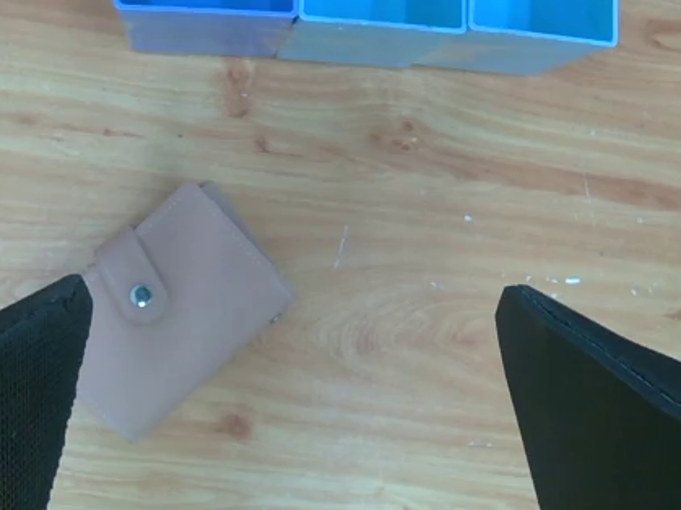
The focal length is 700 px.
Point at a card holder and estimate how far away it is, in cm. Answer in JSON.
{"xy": [190, 293], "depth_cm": 32.5}
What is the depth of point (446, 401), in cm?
37.0
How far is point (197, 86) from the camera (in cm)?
35.4
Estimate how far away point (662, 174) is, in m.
0.40
